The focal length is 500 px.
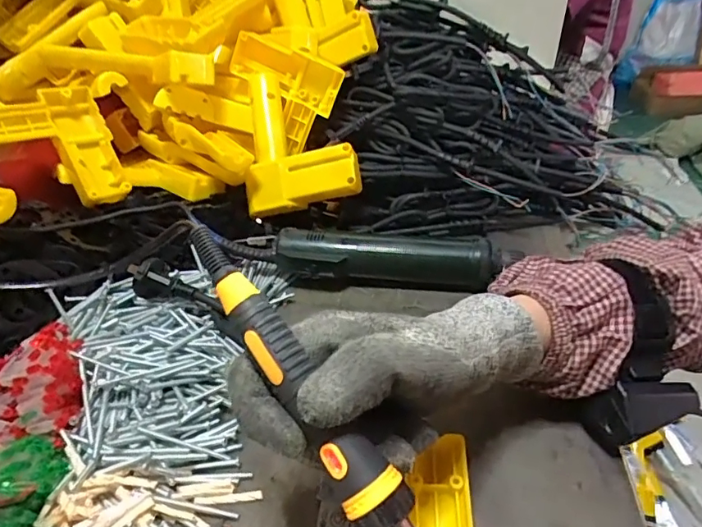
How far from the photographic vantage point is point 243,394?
199 mm

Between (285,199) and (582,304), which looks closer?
(582,304)

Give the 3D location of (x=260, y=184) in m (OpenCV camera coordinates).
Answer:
(-0.087, -0.076, 0.474)

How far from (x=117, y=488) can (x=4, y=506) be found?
0.05 m

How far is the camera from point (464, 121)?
1.719 feet

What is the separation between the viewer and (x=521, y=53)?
0.57 meters

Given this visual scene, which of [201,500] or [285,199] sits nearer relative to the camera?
[201,500]

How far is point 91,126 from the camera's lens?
1.658 feet

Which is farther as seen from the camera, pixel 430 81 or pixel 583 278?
pixel 430 81

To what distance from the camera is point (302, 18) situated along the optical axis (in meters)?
0.55

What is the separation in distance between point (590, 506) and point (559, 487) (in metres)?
0.02

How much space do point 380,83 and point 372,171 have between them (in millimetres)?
125

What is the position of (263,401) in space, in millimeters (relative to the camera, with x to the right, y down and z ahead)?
(-35, 55, 198)

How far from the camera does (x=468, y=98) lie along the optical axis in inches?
20.50

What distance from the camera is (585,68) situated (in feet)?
3.35

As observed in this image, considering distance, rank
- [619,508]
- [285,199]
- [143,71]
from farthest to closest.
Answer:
[143,71] → [285,199] → [619,508]

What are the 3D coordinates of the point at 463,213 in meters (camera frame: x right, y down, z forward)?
(0.113, -0.050, 0.495)

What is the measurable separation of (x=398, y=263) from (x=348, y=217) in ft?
0.31

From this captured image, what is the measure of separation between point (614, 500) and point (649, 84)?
2579 mm

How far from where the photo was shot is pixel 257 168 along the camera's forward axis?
477mm

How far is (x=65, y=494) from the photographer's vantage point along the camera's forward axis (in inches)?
10.84

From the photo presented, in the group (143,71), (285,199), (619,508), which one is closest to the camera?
(619,508)

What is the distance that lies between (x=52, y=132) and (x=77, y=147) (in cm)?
2.7
